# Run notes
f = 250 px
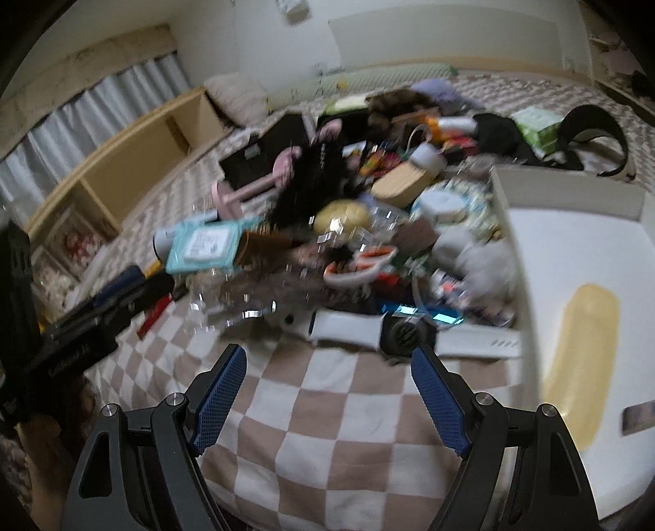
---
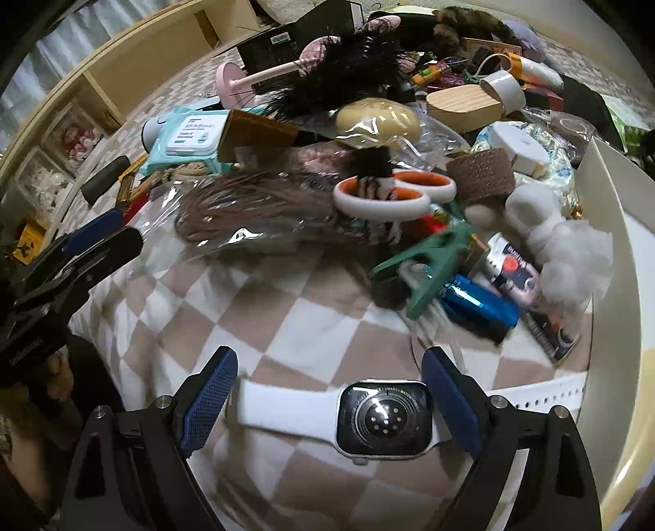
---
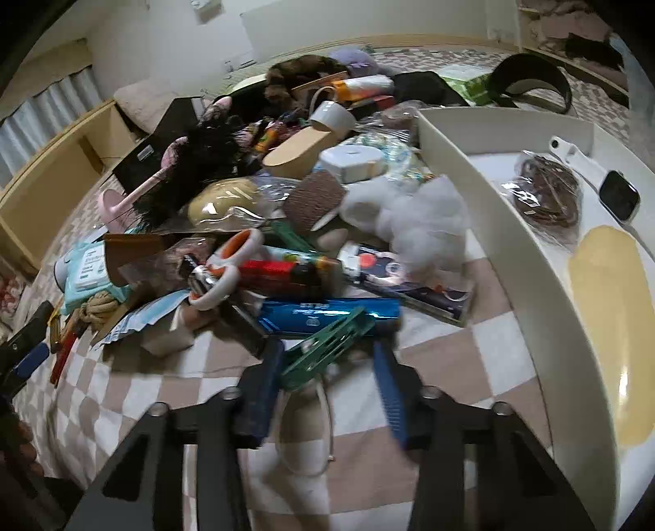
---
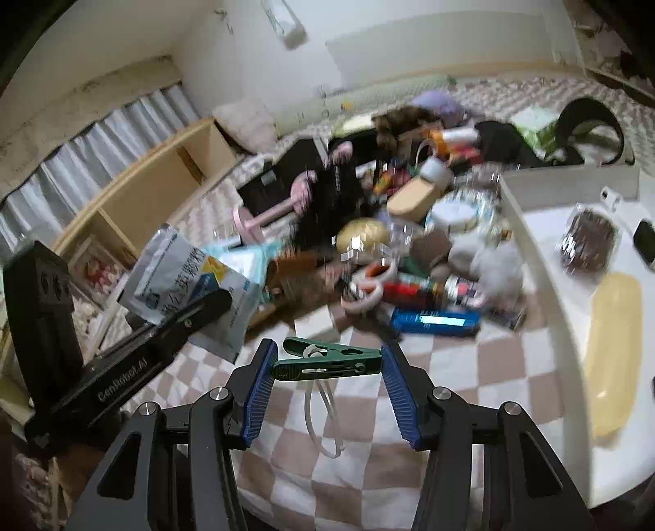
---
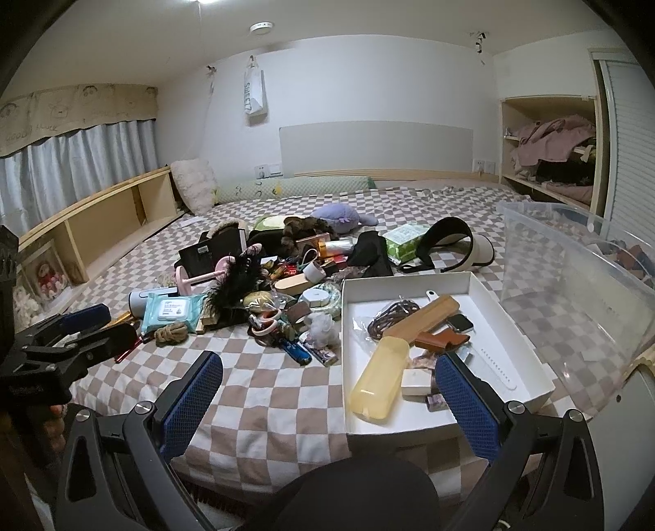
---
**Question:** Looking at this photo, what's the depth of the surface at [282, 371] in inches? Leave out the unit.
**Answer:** 14.1

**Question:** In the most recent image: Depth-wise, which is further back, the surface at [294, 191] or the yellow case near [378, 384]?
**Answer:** surface at [294, 191]

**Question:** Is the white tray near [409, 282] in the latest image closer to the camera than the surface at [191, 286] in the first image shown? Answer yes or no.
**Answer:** No

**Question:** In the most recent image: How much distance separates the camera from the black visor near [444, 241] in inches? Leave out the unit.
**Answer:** 25.6

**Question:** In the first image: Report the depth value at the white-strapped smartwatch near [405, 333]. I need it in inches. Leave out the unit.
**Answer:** 6.9

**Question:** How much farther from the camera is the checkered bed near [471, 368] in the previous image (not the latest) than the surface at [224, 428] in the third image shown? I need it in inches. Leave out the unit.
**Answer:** 3.9

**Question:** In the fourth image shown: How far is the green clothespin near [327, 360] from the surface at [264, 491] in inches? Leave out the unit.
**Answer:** 6.1

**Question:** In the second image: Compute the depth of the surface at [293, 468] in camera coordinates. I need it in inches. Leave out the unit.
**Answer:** 3.8

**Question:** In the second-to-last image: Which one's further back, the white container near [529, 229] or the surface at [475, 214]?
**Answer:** surface at [475, 214]

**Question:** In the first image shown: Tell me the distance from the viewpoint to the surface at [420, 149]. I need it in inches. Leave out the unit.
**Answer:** 10.7

